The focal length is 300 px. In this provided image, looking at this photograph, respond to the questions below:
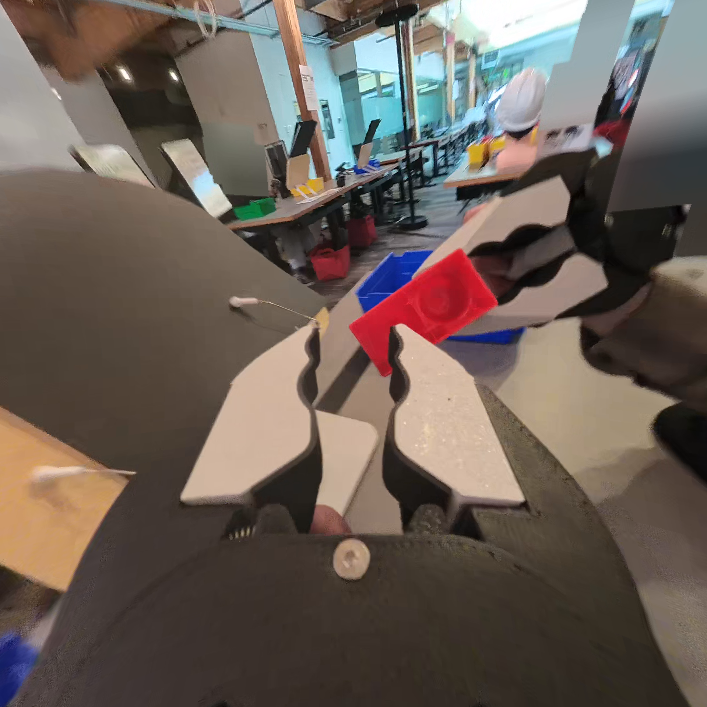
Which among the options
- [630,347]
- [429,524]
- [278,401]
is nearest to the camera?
[429,524]

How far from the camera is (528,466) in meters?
0.068

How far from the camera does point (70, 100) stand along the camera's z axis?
4836mm

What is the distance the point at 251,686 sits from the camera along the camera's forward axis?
0.122 feet

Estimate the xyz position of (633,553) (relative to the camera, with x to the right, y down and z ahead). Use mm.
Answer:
(243, 174, 258)

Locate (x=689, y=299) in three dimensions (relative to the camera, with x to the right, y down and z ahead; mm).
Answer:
(258, -41, 228)

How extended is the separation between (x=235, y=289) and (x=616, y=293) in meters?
0.329

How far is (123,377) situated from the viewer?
223 millimetres

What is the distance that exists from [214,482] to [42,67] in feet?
26.872

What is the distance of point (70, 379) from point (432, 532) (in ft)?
0.854

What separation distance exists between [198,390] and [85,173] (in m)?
0.359

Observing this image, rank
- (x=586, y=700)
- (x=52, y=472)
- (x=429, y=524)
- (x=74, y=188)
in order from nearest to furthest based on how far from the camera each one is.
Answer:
1. (x=586, y=700)
2. (x=429, y=524)
3. (x=52, y=472)
4. (x=74, y=188)

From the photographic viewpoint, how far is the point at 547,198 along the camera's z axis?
0.542 feet

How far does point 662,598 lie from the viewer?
0.232 metres

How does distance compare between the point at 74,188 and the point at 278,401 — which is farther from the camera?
the point at 74,188

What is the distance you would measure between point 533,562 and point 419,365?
0.194ft

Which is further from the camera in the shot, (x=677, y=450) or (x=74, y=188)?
(x=74, y=188)

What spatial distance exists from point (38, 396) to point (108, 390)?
35mm

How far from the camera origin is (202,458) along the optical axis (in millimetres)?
70

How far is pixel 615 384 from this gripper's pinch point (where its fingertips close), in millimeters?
439

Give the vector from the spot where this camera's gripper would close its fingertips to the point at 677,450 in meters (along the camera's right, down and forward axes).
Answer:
(0.338, 0.112, 0.167)

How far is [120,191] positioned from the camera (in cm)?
35.6

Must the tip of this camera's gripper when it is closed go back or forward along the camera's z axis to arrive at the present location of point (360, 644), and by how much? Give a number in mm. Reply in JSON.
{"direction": "back", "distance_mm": 102}

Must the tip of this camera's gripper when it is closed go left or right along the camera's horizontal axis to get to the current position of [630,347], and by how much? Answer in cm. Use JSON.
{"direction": "right", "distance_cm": 23.9}

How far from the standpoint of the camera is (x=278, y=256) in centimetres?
254.8

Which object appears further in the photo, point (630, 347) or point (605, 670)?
point (630, 347)

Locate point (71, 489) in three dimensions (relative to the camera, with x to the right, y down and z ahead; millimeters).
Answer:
(-168, 81, 177)
